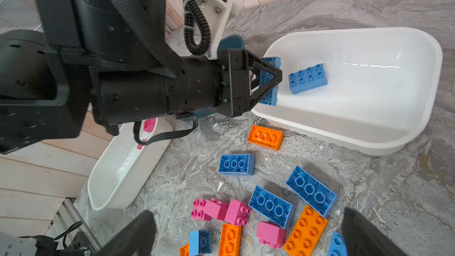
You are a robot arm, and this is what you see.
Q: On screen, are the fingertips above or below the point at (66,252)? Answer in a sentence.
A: In the shot, the fingertips are above the point at (66,252).
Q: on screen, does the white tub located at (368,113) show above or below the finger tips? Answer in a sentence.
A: In the photo, the white tub located at (368,113) is above the finger tips.
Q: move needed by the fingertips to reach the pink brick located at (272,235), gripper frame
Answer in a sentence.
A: Relative to the gripper's fingertips, the pink brick located at (272,235) is positioned 3.6 cm to the right, 16.5 cm down and 9.6 cm forward.
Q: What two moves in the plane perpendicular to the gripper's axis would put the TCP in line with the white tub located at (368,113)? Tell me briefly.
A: Move 18.5 cm to the right and 4.5 cm down.
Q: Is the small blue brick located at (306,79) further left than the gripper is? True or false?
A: false
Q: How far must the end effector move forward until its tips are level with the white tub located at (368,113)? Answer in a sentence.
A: Along the tool axis, the white tub located at (368,113) sits beyond the tool tip by 19.2 cm.
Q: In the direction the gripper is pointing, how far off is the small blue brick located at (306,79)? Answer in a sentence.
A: In the gripper's forward direction, the gap from the tips to the small blue brick located at (306,79) measures 27.0 cm.
